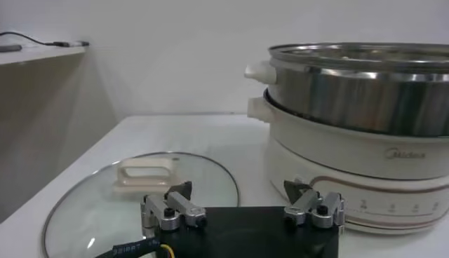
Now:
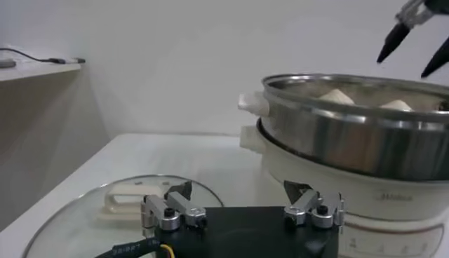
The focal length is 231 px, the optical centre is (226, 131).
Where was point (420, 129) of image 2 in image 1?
[435, 81]
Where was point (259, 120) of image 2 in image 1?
[266, 90]
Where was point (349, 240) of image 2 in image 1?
[359, 201]
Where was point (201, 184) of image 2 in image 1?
[211, 160]
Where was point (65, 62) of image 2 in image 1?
[69, 45]
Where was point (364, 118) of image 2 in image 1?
[375, 74]
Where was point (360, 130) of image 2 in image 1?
[371, 87]
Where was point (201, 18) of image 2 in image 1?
out of view
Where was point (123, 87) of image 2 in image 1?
[128, 68]
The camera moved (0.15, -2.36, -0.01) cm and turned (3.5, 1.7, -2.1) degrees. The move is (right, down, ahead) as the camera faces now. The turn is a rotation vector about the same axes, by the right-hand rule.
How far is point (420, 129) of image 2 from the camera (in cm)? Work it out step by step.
Match in image 1: (435, 81)
Lens distortion: small
Corrected for the turn = (435, 81) rotated by (-3.5, -1.7, 2.1) degrees = (422, 104)
Shift in y = 104 - 129 = -25 px
Pixels from centre = 104 - 131 = -27 px
Depth = (focal length * move down - pixels from centre * move ahead) / shift = (231 * (-2.36) - (-27) * (-0.01)) / (-25) = (-545.16 - 0.27) / (-25) = -545.43 / (-25) = 21.8 cm
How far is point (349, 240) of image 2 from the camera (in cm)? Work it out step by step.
Match in image 1: (359, 201)
Lens distortion: small
Corrected for the turn = (359, 201) rotated by (-3.5, -1.7, 2.1) degrees = (350, 220)
Shift in y = 220 - 240 = -20 px
Pixels from centre = 220 - 131 = 89 px
Depth = (focal length * move down - pixels from centre * move ahead) / shift = (231 * (-2.36) - 89 * (-0.01)) / (-20) = (-545.16 - (-0.89)) / (-20) = -544.27 / (-20) = 27.2 cm
